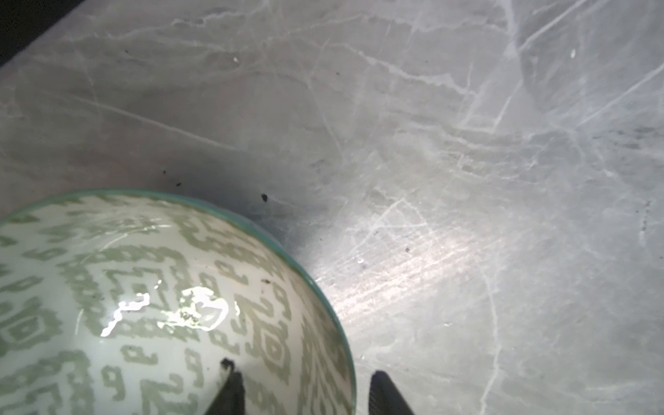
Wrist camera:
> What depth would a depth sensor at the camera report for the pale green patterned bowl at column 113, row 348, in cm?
12.7
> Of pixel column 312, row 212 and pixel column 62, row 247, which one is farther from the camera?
pixel column 312, row 212
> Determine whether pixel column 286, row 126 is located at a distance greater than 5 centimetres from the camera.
yes
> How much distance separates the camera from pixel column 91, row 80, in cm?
11.4
